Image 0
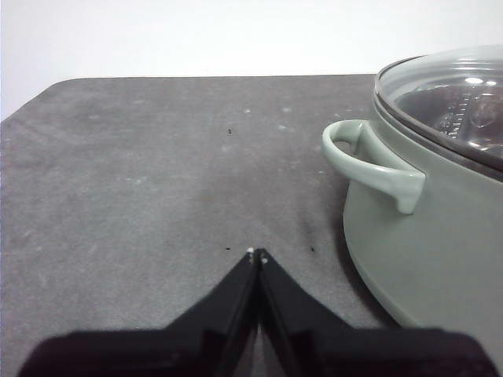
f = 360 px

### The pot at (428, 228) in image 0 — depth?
About 0.191 m.

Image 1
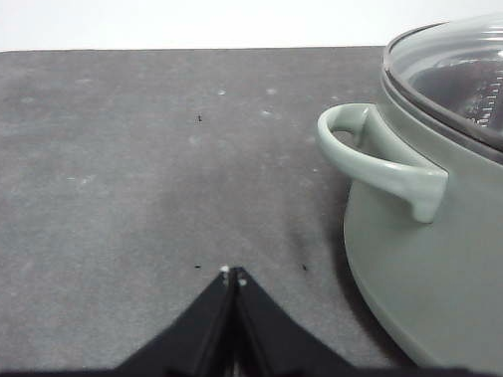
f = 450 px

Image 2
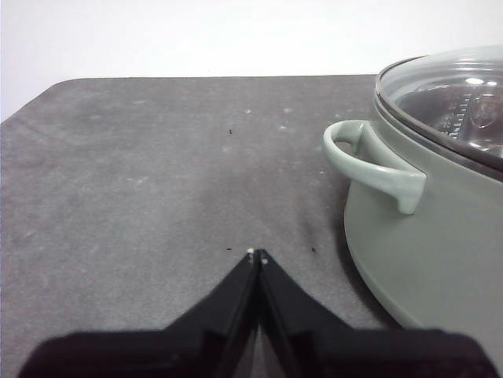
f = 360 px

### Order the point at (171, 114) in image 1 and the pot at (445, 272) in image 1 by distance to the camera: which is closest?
The pot at (445, 272) in image 1.

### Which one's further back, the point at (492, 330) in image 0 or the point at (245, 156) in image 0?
The point at (245, 156) in image 0.

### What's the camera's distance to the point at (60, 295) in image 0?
About 0.268 m.

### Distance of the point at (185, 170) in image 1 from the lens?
About 0.418 m.

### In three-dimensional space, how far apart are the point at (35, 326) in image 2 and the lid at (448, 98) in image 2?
About 0.358 m.

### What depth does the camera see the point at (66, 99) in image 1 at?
About 0.555 m.

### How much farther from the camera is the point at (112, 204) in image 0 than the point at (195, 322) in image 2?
0.283 m.

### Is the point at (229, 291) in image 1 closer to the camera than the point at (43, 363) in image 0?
Nope.

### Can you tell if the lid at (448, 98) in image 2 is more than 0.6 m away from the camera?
Nope.

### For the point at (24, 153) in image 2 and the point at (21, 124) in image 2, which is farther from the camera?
The point at (21, 124) in image 2.

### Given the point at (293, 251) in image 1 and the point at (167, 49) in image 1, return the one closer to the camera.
The point at (293, 251) in image 1.

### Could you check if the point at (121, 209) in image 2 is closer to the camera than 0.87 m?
Yep.

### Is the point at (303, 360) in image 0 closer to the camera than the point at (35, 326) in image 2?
Yep.

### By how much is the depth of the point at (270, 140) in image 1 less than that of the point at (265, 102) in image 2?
0.148 m.

